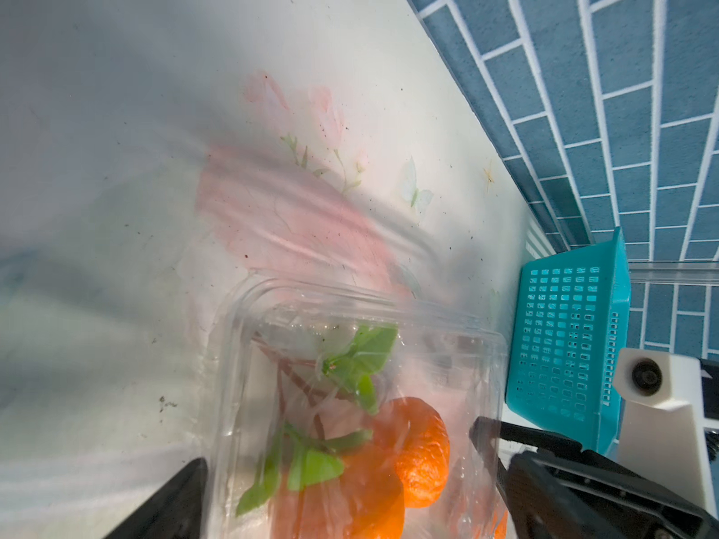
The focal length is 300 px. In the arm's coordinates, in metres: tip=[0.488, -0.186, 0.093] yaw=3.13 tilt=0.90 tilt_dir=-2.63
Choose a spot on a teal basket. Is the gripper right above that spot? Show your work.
Teal basket: pixel (573, 289)
Spot straight below the gripper: (248, 395)
Gap right in the picture ≈ 0.386 m
Gap up in the picture ≈ 0.028 m
Picture right, in the arm's axes = (cos(yaw), sin(yaw)) = (cos(3.13), sin(3.13)) = (-1.000, 0.012)
Picture up, in the arm's axes = (-sin(yaw), cos(yaw)) = (-0.012, -1.000)
Move = gap right * picture right + gap up * picture up = 0.386 * (-1.000, 0.012) + 0.028 * (-0.012, -1.000) = (-0.386, -0.023) m
Goal = tip + move = (0.488, -0.186) + (-0.386, -0.023) = (0.102, -0.209) m
Length of the move = sqrt((-0.386)^2 + (-0.023)^2) = 0.387 m
Lined up (within 0.02 m)? 0.387 >= 0.02, so no
